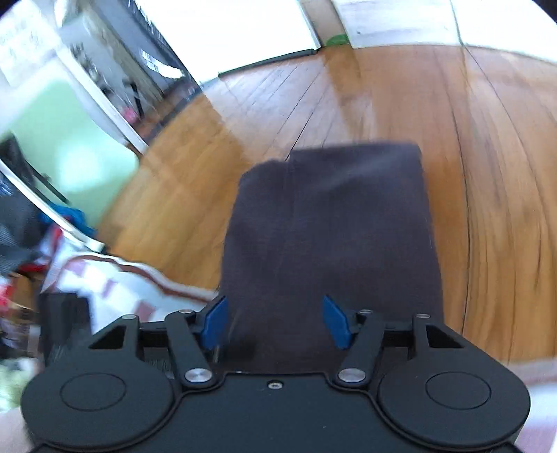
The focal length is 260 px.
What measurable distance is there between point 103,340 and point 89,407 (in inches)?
1.47

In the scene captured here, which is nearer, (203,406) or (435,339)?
(203,406)

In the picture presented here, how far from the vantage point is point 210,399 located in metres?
0.05

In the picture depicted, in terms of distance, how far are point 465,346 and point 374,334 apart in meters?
0.03

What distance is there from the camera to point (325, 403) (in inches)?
1.84

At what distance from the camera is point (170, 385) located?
4.9 cm

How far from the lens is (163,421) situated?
0.04 metres

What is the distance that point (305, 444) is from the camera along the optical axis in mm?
35

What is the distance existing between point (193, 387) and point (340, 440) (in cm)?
3.4

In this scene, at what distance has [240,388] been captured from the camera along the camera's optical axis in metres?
0.05

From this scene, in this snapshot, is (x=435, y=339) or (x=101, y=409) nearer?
(x=101, y=409)

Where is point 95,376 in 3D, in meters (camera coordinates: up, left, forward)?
(-0.033, 0.045, 0.045)

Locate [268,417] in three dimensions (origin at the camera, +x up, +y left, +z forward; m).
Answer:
(-0.035, 0.002, 0.043)

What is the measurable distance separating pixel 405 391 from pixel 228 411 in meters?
0.04

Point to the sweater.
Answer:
(331, 227)

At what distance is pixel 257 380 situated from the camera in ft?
0.18

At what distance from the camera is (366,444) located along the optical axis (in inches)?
1.36
